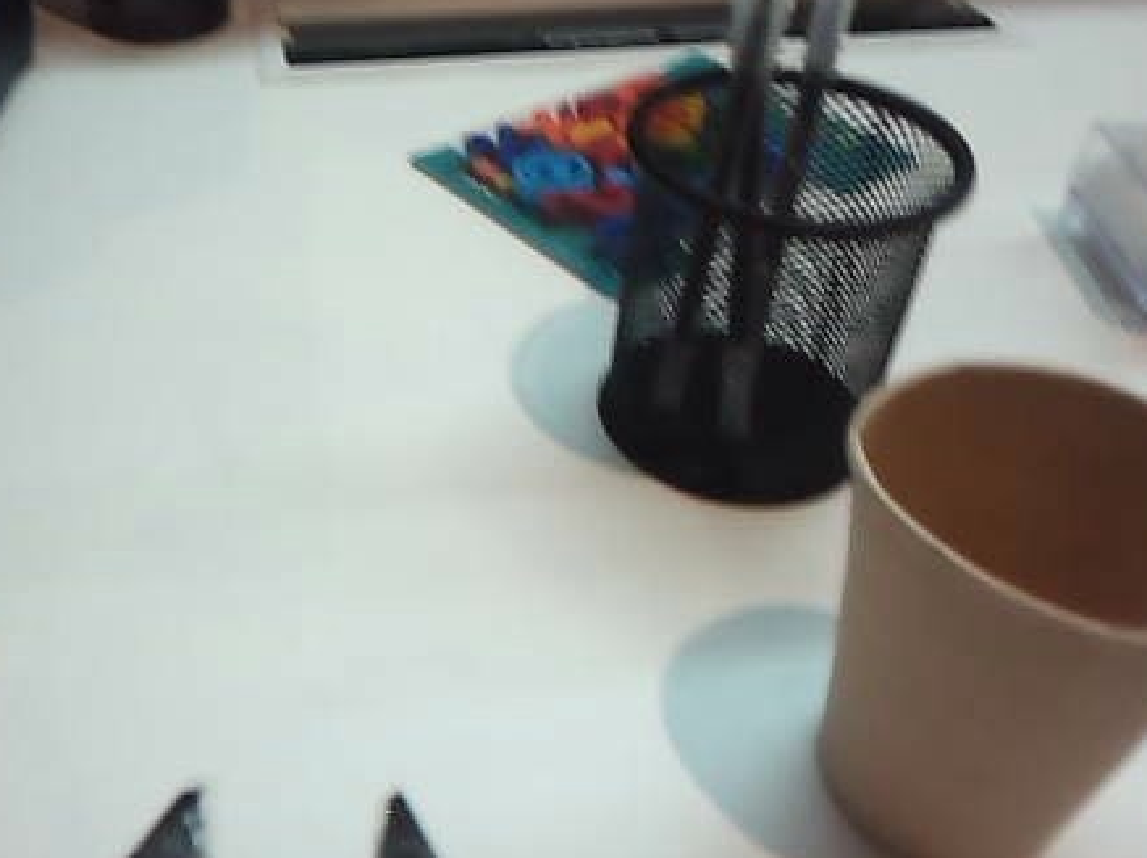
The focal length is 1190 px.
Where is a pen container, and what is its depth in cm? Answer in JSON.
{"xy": [772, 258], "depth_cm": 29.8}
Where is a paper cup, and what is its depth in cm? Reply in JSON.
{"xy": [1035, 547], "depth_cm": 26.9}
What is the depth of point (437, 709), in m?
0.293
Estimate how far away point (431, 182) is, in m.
0.496
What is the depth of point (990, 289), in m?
0.438
